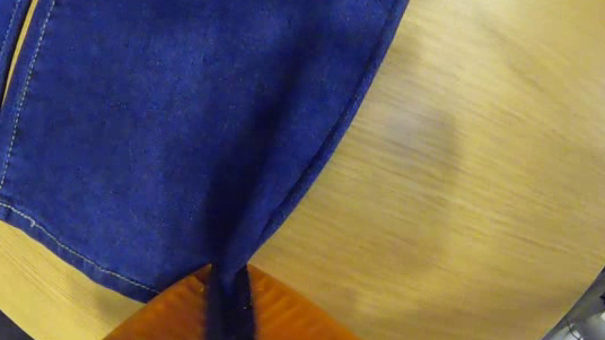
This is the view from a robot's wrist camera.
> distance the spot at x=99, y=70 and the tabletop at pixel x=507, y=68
About 6.9 in
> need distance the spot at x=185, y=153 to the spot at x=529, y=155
About 5.6 in
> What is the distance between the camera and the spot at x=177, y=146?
About 5.6 in
